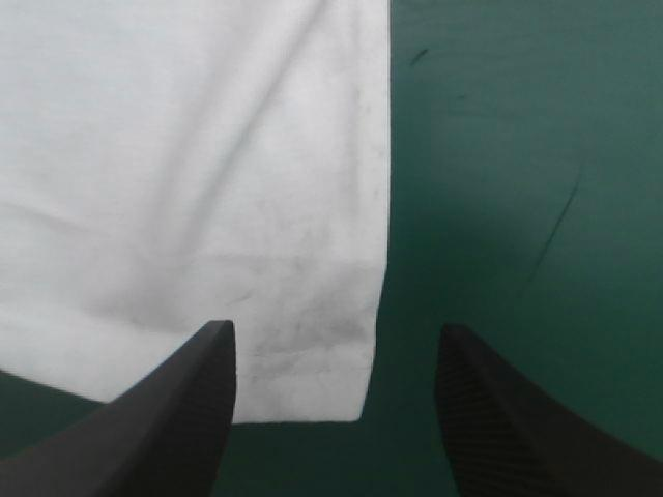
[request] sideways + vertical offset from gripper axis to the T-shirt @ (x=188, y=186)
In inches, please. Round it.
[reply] Needs 2 in to the left and 1 in up to point at the T-shirt @ (x=188, y=186).
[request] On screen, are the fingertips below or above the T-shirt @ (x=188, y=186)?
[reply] The fingertips appear below the T-shirt @ (x=188, y=186) in the frame.
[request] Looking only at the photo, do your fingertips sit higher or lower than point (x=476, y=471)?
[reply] The fingertips are higher in the photo.
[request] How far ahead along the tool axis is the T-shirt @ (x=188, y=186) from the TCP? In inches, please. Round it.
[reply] 2 in along the approach axis.
